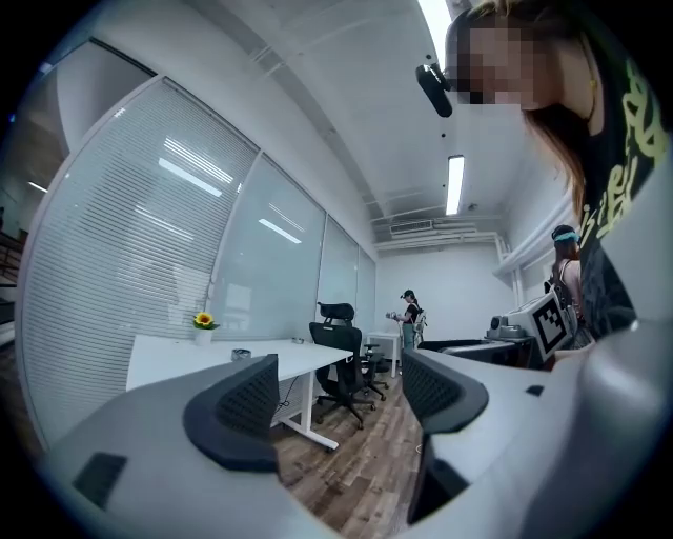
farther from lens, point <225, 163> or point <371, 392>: point <371, 392>
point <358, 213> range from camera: 2.97 meters
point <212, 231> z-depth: 0.85 meters
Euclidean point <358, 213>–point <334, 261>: 1.39 meters
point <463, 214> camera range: 2.67 meters
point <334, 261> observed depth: 2.12 meters
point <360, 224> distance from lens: 3.02 meters
